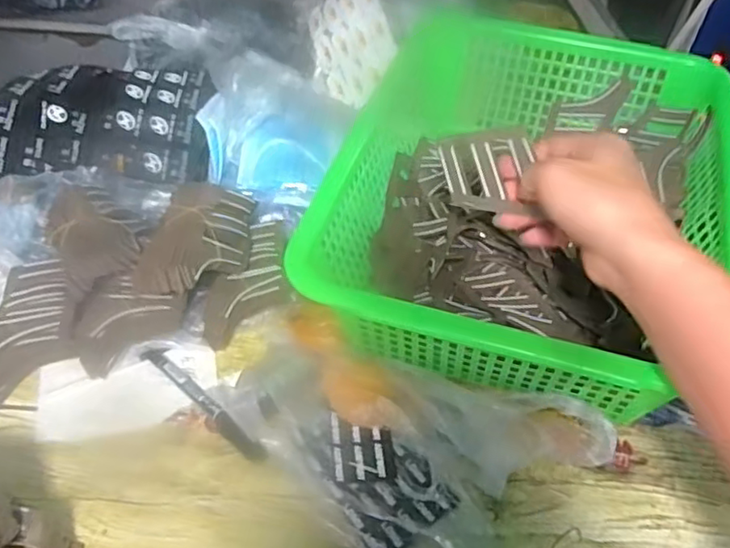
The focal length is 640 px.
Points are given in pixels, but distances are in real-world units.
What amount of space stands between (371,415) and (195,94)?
1.146ft

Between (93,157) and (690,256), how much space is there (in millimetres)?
461

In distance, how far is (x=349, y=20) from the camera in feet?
2.32

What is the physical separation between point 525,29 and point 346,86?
207 mm

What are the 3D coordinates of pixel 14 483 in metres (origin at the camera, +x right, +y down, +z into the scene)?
(-0.232, 0.138, 0.420)

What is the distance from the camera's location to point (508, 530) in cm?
42.6

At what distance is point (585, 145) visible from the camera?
376mm

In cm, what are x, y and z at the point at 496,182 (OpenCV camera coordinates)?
(8.7, -6.0, 41.9)

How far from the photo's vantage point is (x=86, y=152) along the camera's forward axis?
54.4cm

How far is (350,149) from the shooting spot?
48.0cm

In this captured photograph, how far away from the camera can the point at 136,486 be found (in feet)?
1.42

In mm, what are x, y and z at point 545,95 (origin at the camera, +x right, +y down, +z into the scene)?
(175, -172, 615)

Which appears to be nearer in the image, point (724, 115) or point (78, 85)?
point (724, 115)

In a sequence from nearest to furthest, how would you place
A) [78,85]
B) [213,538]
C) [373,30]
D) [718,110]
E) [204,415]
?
[213,538] → [204,415] → [718,110] → [78,85] → [373,30]

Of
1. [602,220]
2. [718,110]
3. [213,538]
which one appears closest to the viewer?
[602,220]

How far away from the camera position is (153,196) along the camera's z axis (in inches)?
20.92

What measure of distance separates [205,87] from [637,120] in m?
0.41

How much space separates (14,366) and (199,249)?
0.494ft

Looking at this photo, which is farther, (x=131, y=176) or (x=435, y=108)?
(x=435, y=108)

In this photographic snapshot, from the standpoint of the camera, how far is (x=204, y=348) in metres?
0.50

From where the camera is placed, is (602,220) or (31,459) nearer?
(602,220)

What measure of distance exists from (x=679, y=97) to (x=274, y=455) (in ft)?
1.52

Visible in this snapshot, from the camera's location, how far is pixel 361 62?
70.7cm
